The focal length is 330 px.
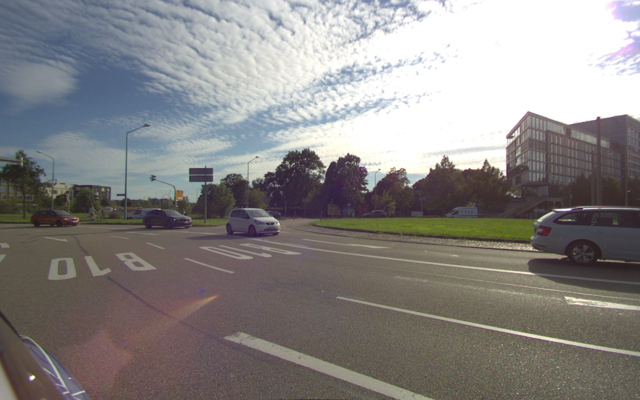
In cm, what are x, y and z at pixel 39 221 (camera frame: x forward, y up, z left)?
(2965, -200, 2455)

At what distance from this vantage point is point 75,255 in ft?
36.3

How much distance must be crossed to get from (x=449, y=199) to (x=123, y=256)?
66584mm

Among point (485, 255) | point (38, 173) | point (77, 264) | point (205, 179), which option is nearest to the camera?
point (77, 264)

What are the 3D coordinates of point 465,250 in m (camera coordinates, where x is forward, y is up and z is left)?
(11.36, -1.72, -5.14)

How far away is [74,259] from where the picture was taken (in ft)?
32.7

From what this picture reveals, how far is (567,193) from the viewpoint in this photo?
258ft

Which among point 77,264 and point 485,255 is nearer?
point 77,264

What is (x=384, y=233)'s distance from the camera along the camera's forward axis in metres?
17.2

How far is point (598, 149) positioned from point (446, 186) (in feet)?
132

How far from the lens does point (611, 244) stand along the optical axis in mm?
8002

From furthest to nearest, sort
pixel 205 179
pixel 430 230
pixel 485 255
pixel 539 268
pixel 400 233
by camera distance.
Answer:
pixel 205 179
pixel 430 230
pixel 400 233
pixel 485 255
pixel 539 268

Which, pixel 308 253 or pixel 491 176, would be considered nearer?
pixel 308 253

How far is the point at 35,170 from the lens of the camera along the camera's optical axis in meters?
53.5

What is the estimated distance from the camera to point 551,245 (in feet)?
28.3

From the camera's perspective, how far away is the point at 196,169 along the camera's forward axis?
28.9 meters

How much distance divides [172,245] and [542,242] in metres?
13.0

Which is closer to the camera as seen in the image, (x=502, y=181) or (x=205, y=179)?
(x=205, y=179)

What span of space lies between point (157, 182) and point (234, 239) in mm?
34964

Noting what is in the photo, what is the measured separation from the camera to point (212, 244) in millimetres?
13824

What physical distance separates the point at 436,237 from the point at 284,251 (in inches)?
293

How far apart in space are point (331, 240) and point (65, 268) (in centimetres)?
1001

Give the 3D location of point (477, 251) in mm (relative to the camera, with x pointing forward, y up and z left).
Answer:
(11117, -1708, -5439)
